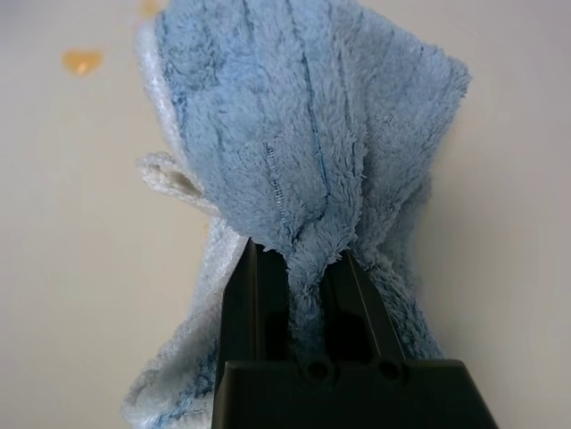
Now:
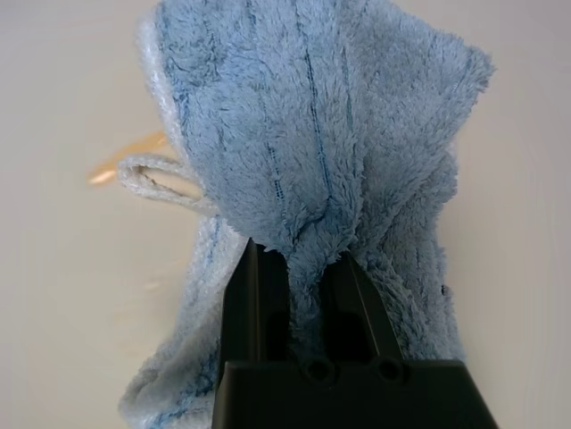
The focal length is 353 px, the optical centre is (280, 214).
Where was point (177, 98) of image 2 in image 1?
moved
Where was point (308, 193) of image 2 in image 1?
moved
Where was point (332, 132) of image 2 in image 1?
moved
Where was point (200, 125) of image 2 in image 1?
moved
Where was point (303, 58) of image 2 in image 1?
moved
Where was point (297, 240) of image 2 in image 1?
moved
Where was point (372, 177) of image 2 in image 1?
moved
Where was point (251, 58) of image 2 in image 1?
moved
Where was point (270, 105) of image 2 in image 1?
moved
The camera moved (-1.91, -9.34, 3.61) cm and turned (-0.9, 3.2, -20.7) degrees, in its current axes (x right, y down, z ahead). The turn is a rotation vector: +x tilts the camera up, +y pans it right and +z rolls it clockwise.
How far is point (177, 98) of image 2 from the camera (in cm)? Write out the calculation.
Match in image 1: it moved, so can't triangulate
Depth ≈ 11.8 cm
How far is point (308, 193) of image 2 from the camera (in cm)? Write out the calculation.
Match in image 1: it moved, so can't triangulate
Depth ≈ 10.5 cm
